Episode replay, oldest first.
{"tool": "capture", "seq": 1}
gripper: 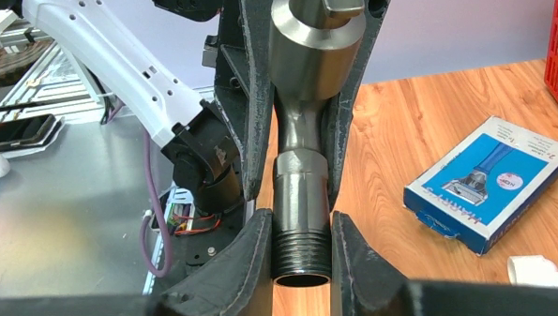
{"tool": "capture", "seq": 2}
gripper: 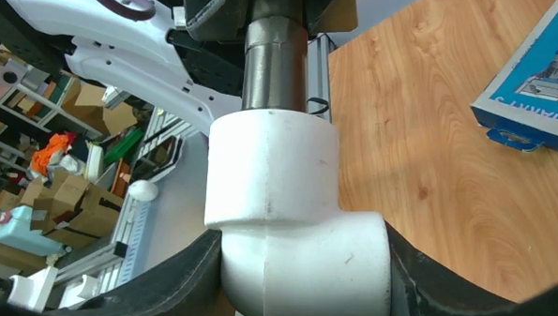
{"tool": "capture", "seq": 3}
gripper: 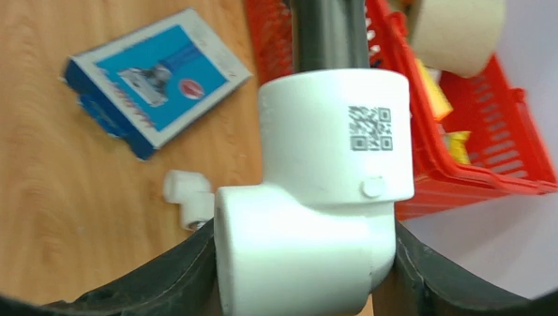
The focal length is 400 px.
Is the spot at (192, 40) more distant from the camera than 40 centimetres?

Yep

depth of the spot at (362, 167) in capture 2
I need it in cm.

52.2 centimetres

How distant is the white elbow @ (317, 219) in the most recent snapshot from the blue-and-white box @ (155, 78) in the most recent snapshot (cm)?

38.3 centimetres

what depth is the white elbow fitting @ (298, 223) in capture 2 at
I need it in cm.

10.5 centimetres

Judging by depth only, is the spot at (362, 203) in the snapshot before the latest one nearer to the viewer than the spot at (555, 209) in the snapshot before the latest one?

Nope

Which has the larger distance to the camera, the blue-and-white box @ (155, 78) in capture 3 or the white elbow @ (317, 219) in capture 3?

The blue-and-white box

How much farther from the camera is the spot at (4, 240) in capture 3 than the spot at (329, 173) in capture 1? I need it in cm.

17.6 centimetres

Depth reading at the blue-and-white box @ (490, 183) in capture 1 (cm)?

46.7 centimetres

